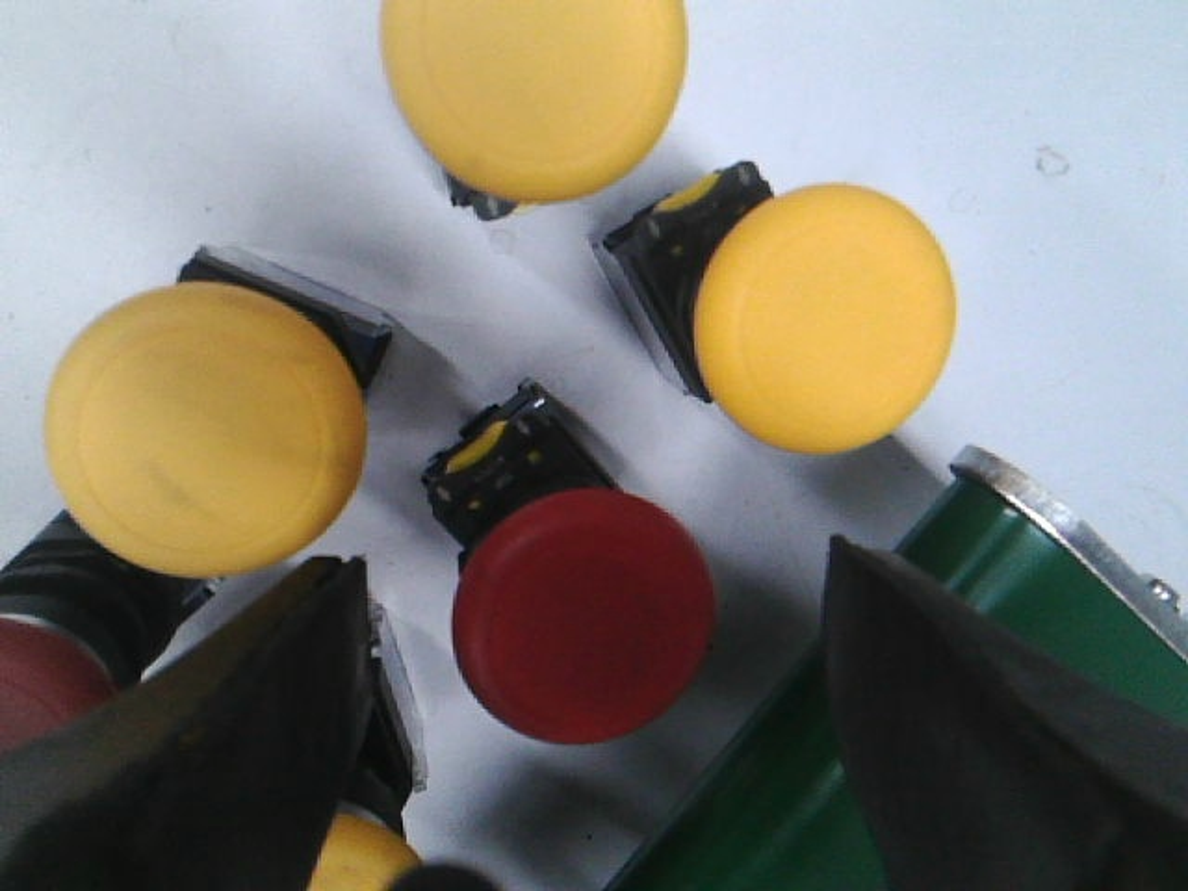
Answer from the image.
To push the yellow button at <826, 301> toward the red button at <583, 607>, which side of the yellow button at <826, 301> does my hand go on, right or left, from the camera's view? Right
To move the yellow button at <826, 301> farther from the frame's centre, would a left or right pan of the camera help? Left
